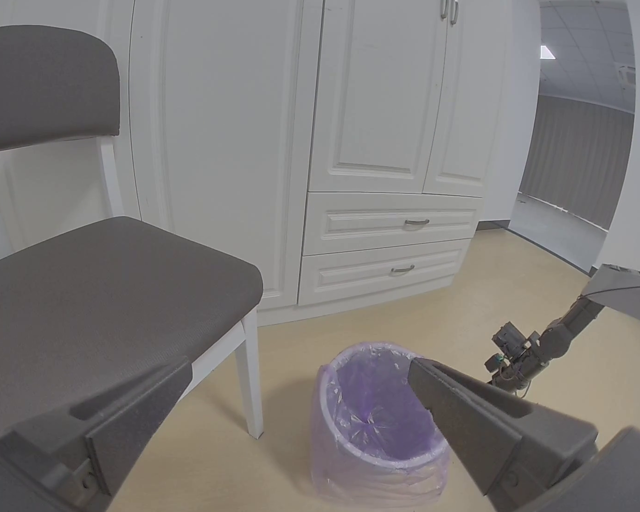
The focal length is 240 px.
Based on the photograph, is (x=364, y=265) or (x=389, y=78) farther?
(x=364, y=265)

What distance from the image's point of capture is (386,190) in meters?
0.676

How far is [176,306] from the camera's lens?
7.74 inches

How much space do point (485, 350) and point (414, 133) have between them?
774 millimetres

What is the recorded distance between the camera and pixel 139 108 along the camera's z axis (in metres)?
0.346

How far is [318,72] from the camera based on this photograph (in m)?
0.452

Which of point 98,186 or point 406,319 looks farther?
point 406,319

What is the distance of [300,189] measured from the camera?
1.891ft

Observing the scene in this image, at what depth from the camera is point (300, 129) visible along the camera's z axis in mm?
503

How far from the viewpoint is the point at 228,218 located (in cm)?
54.0

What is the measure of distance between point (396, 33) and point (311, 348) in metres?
0.913

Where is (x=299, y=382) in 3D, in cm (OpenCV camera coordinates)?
(-5.1, 33.9, 60.1)

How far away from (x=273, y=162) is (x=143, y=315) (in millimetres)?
436

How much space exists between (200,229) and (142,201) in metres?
0.149

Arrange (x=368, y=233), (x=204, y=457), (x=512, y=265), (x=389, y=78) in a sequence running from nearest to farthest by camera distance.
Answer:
(x=204, y=457) → (x=389, y=78) → (x=368, y=233) → (x=512, y=265)

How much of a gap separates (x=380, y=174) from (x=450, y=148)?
0.296m

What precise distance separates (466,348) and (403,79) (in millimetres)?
874

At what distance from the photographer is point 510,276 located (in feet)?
4.188

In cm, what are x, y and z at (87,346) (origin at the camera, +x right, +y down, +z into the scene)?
(-18.1, 7.5, 13.4)

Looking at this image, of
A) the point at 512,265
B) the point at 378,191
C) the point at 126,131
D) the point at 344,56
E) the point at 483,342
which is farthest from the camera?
the point at 512,265

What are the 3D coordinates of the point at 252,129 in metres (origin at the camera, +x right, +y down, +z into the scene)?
(-0.142, -0.272, 0.463)

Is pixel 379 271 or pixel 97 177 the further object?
pixel 379 271

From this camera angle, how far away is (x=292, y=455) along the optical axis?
0.429 meters
